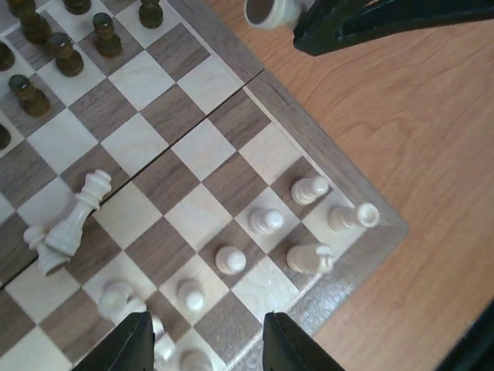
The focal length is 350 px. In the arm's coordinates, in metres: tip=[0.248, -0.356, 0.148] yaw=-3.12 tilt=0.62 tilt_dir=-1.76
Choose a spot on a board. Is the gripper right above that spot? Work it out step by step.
Board: at (201, 140)
Spot straight below the gripper: (182, 301)
Offset right in the picture: about 0.011 m
Offset up in the picture: about 0.096 m
Picture right, in the arm's axes = (cos(yaw), sin(yaw)) = (cos(-3.12), sin(-3.12)) = (-1.000, -0.022)
Picture up, in the arm's axes = (-sin(yaw), cos(yaw)) = (0.022, -1.000)
Move = offset right * picture right + offset up * picture up = 0.011 * (-1.000, -0.022) + 0.096 * (0.022, -1.000) = (-0.009, -0.096) m
New position = tip + move = (0.248, -0.356) + (-0.009, -0.096) = (0.239, -0.452) m
Length of the move = sqrt((-0.009)^2 + (-0.096)^2) = 0.096 m
Lined up (within 0.02 m)? 0.096 >= 0.02, so no
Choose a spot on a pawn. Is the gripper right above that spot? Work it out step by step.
Pawn: at (108, 43)
Spot straight below the gripper: (182, 301)
Offset right in the picture: about -0.047 m
Offset up in the picture: about 0.150 m
Picture right, in the arm's axes = (cos(yaw), sin(yaw)) = (cos(-3.12), sin(-3.12)) = (-1.000, -0.022)
Picture up, in the arm's axes = (-sin(yaw), cos(yaw)) = (0.022, -1.000)
Move = offset right * picture right + offset up * picture up = -0.047 * (-1.000, -0.022) + 0.150 * (0.022, -1.000) = (0.050, -0.149) m
New position = tip + move = (0.248, -0.356) + (0.050, -0.149) = (0.298, -0.505) m
Length of the move = sqrt(0.050^2 + (-0.149)^2) = 0.157 m
Lined up (within 0.02 m)? 0.157 >= 0.02, so no
